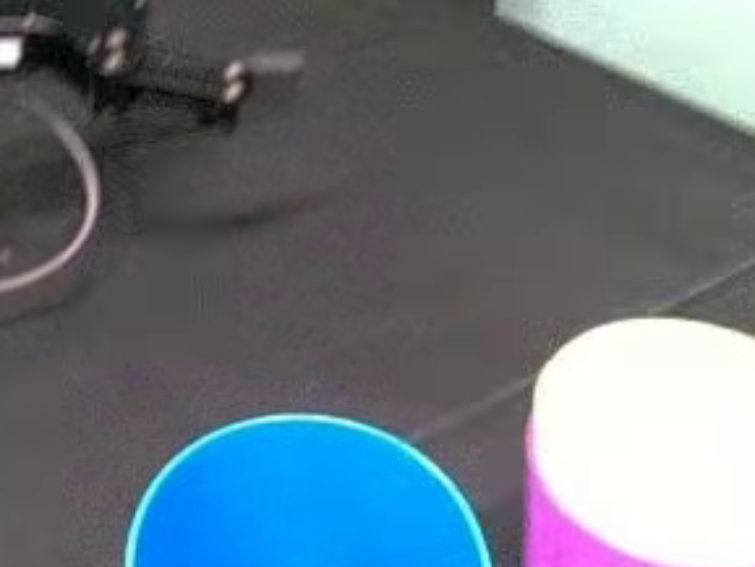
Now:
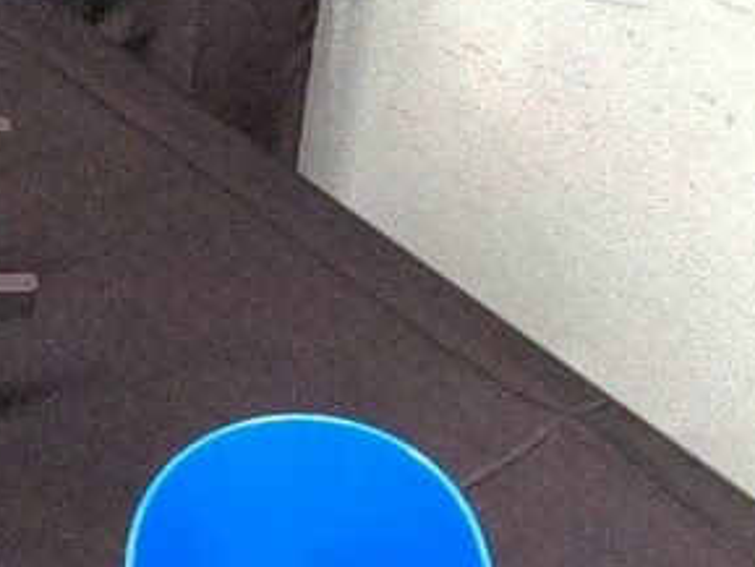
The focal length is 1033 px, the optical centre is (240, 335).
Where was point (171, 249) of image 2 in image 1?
[392, 90]
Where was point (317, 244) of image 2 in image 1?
[540, 77]
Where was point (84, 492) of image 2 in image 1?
[344, 288]
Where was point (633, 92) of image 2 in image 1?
out of view
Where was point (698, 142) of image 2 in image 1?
out of view
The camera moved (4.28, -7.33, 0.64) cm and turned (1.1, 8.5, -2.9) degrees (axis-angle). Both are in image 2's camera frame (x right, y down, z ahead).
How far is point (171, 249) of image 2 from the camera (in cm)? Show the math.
Same point in image 1: (392, 90)
Lens distortion: small
With the camera's turn undone = (392, 90) rotated by (-1.1, -8.5, 2.9) degrees = (249, 118)
Parallax in y = 118 - 249 = -131 px
Pixels from centre = 118 - 335 = -217 px
Depth = (focal length * move down - pixels from centre * move ahead) / parallax = (1033 * (-7.33) - (-217) * 0.64) / (-131) = (-7571.89 - (-138.88)) / (-131) = -7433.01 / (-131) = 56.7 cm
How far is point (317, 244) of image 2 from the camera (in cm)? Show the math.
Same point in image 1: (540, 77)
Lens distortion: small
With the camera's turn undone = (540, 77) rotated by (-1.1, -8.5, 2.9) degrees = (390, 117)
Parallax in y = 117 - 244 = -127 px
Pixels from centre = 117 - 335 = -218 px
Depth = (focal length * move down - pixels from centre * move ahead) / parallax = (1033 * (-7.33) - (-218) * 0.64) / (-127) = (-7571.89 - (-139.52)) / (-127) = -7432.37 / (-127) = 58.5 cm
